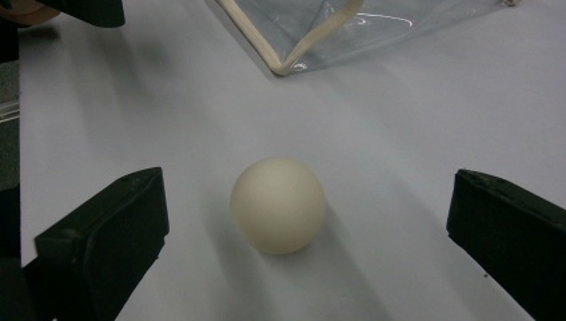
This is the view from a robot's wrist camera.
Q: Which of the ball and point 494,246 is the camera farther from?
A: the ball
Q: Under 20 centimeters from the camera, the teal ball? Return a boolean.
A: This image doesn't seem to have a teal ball in it.
